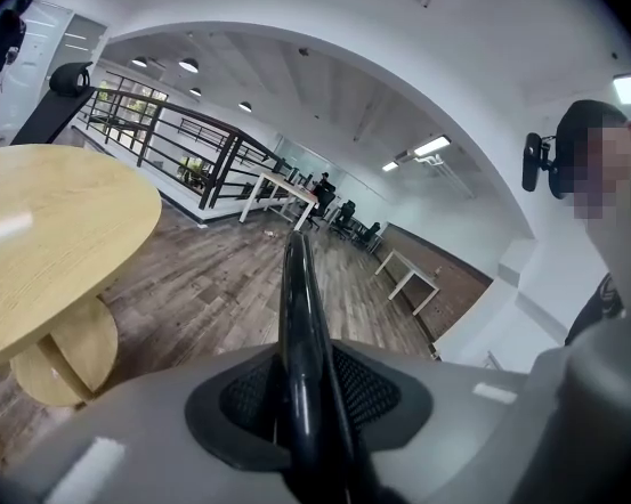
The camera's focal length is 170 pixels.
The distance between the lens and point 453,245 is 310.4 centimetres.
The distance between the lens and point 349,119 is 474.9 centimetres.
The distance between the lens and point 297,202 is 494.2 centimetres.
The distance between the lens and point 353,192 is 616.6 centimetres.
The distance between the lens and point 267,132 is 562.7 centimetres.
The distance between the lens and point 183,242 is 118.9 centimetres.
